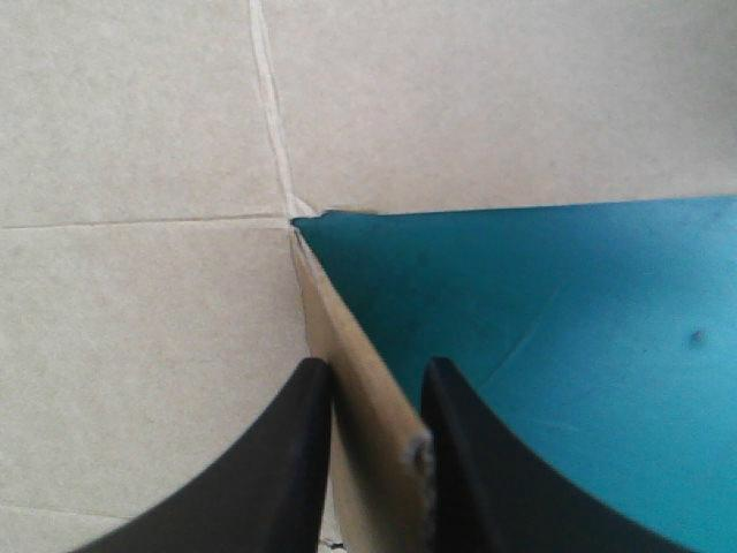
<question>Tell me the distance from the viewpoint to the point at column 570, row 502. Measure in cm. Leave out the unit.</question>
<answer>7.0</answer>
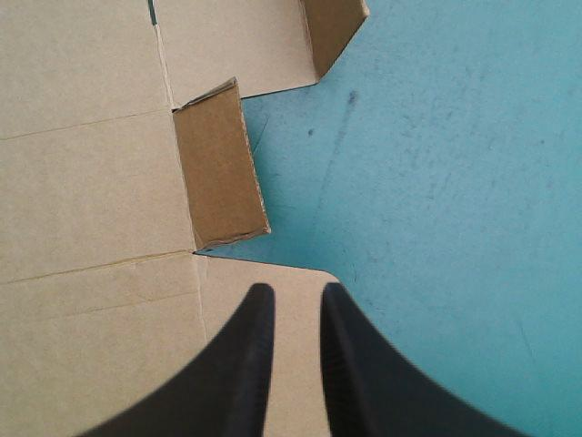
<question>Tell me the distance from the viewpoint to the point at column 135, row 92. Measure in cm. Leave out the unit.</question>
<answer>31.7</answer>
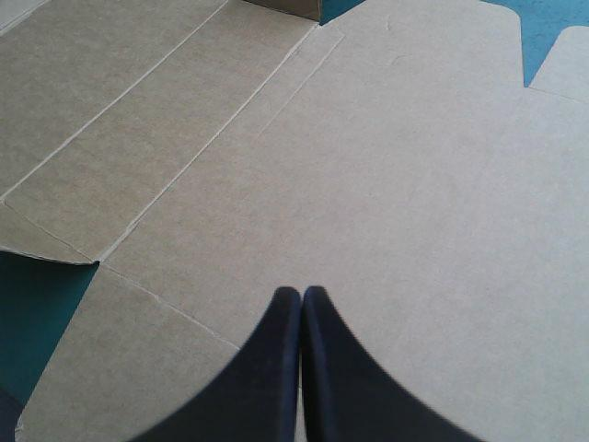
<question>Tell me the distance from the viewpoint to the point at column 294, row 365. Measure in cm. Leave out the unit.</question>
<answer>8.4</answer>
